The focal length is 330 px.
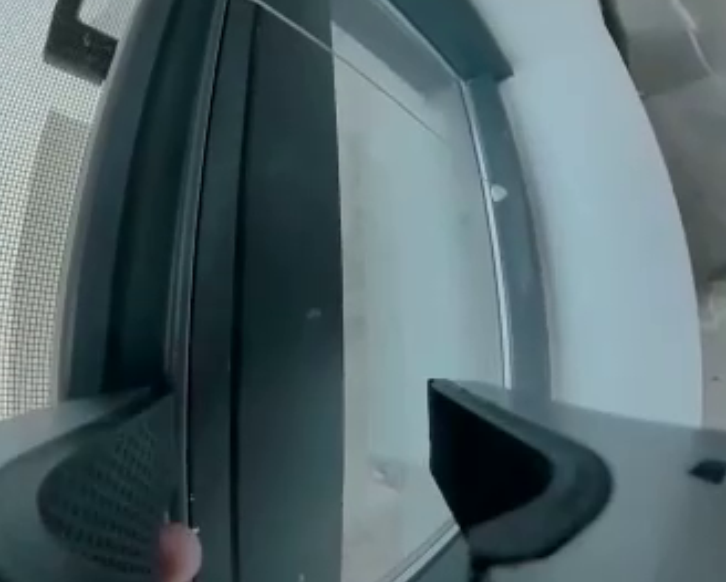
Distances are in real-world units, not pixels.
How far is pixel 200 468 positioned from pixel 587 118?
89.0 centimetres

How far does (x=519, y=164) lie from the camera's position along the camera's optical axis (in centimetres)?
69.2

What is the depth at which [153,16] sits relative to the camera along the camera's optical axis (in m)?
0.083

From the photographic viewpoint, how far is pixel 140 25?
0.262 feet

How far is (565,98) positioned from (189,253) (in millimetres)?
884

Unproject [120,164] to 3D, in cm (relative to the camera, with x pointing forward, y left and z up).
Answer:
(8.1, 7.4, 3.7)

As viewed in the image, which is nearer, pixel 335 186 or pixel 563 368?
pixel 335 186

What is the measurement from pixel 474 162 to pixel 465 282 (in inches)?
12.30

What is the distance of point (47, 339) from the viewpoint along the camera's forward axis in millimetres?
113

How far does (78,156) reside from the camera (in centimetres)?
12.2

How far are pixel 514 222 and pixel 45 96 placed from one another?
759mm

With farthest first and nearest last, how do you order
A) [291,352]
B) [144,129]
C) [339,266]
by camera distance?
[339,266] > [291,352] > [144,129]

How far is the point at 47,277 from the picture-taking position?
11.4cm

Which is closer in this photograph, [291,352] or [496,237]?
[291,352]

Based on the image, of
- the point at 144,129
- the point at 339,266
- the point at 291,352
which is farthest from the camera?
the point at 339,266

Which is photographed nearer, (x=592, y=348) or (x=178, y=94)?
(x=178, y=94)

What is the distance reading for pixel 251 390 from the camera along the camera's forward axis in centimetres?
12.9

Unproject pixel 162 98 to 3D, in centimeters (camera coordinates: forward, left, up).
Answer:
(8.8, 6.7, 6.4)

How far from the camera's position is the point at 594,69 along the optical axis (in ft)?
2.023

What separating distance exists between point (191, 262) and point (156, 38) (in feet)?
0.282

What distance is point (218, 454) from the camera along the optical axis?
11.3cm

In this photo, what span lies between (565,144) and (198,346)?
0.830 metres

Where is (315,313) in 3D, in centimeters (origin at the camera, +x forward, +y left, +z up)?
(16.2, 2.3, -1.1)
